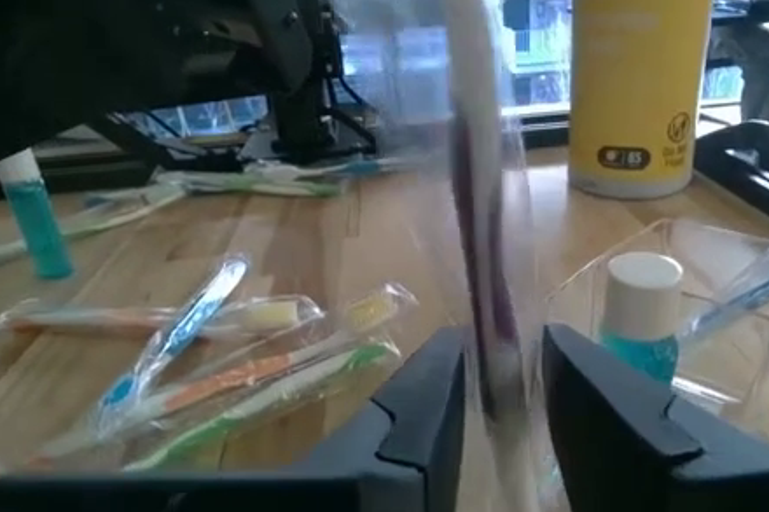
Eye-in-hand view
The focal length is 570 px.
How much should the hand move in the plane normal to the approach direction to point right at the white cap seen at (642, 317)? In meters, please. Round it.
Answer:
To center the white cap seen at (642, 317) on the tool axis, the gripper moves 0.04m right and 0.02m down.
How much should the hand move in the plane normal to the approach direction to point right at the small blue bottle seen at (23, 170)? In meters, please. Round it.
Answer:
It's 0.30m left and 0.03m down in the gripper's frame.
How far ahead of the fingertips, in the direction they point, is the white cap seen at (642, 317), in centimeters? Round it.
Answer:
About 5cm along the axis.
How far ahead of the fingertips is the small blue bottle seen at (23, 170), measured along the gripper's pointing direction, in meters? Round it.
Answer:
0.27m forward.
